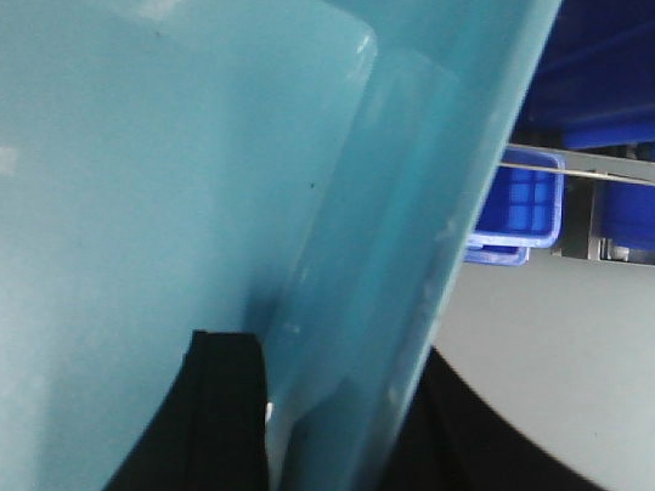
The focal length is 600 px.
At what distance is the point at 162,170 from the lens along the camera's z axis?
0.161 meters

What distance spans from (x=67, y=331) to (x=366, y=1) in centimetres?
11.8

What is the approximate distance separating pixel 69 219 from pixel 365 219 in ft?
0.265

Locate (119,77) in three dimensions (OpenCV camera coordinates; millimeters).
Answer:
(-55, -45, 156)

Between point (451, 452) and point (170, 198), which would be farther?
point (170, 198)

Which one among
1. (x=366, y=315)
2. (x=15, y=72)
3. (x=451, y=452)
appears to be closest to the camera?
(x=451, y=452)

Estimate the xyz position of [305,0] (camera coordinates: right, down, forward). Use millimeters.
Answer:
(-6, -69, 167)

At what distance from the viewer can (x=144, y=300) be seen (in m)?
0.162

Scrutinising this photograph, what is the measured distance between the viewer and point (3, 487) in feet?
0.518

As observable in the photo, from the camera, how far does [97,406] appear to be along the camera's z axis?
6.31 inches

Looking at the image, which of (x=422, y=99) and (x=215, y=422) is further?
(x=422, y=99)

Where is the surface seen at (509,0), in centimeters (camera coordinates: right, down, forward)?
(2.8, -3.8, 9.1)

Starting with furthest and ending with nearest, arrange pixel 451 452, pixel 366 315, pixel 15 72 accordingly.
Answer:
pixel 15 72 → pixel 366 315 → pixel 451 452

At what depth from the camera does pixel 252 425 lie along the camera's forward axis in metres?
0.085

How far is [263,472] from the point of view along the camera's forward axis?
7.7 cm

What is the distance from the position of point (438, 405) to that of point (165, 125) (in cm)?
11.0

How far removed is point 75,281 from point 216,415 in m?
0.088

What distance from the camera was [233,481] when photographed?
0.075m

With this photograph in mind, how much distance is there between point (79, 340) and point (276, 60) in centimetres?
9.2

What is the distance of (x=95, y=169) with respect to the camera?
0.157 metres

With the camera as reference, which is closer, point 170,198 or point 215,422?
point 215,422

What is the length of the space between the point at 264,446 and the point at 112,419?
95 millimetres

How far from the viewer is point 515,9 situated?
89mm
